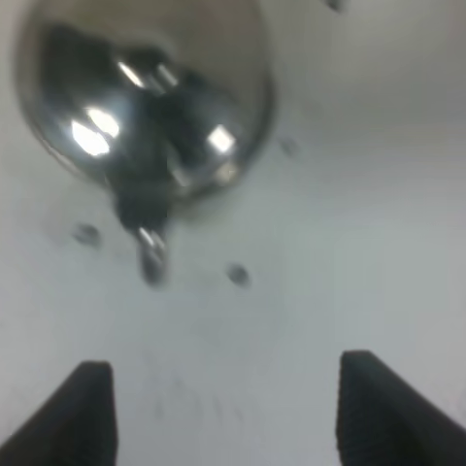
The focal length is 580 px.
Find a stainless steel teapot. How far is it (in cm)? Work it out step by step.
Position in the image: (147, 94)
Edge pixels: (42, 141), (259, 141)
Size in the image = 259 - 42 = 217 px
True size ≈ 9.9 cm
Distance = focal length * true size / size in the image = 580 * 9.9 / 217 = 26.5 cm
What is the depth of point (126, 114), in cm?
26.4
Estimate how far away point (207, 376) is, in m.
0.275
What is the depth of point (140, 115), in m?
0.264
